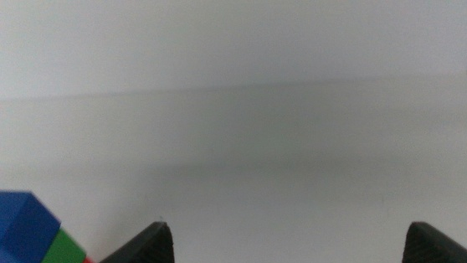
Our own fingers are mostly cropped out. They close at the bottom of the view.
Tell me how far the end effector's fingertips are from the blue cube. The fingertips are 29.8 centimeters from the blue cube.
